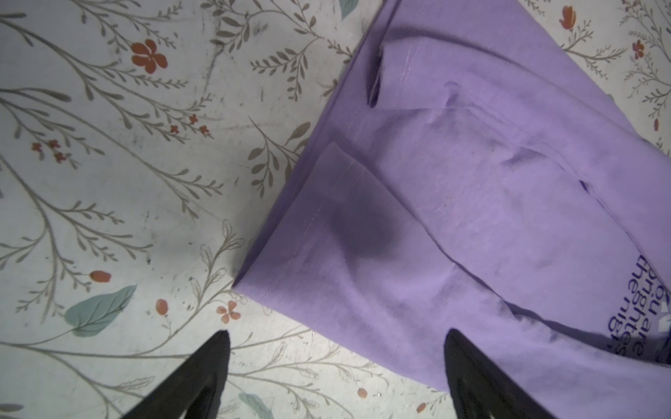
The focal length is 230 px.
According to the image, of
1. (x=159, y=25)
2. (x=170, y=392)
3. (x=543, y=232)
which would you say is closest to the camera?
(x=170, y=392)

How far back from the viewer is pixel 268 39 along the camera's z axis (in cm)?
12.6

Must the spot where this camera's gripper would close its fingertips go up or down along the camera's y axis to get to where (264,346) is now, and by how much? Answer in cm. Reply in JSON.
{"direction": "down", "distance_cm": 2.4}

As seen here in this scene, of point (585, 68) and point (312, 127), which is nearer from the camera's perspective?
point (312, 127)

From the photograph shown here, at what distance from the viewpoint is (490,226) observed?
166 millimetres

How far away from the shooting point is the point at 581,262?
19.1cm

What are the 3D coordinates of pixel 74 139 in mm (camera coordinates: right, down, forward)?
(-122, -31, 109)

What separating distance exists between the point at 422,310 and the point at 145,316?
0.16m

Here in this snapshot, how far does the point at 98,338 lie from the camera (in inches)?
4.65

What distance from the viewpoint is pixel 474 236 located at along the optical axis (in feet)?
0.54

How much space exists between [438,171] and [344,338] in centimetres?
11.4

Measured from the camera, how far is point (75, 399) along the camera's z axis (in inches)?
4.64

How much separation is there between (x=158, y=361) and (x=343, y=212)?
12.5cm

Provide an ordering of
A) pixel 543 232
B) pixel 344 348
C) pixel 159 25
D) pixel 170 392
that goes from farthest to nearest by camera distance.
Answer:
pixel 543 232, pixel 344 348, pixel 159 25, pixel 170 392

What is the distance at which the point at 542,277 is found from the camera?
0.18 meters

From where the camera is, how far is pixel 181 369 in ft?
0.24

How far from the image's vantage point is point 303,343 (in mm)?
144

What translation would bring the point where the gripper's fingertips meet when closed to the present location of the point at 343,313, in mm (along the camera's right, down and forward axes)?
(5, 6, 45)

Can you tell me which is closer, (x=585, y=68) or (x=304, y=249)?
(x=304, y=249)

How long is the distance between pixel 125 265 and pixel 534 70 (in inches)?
10.91

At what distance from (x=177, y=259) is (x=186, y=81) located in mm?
85

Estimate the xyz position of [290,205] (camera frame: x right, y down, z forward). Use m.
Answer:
(-0.026, -0.003, 0.135)

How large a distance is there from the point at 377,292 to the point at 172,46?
0.16 meters

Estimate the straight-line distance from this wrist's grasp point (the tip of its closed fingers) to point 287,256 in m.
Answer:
0.06

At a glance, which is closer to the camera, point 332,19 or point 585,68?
point 332,19

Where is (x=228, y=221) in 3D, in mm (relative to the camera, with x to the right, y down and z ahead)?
(-59, 6, 128)

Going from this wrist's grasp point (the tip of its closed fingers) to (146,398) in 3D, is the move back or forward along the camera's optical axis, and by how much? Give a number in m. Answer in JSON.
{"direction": "back", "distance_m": 0.031}
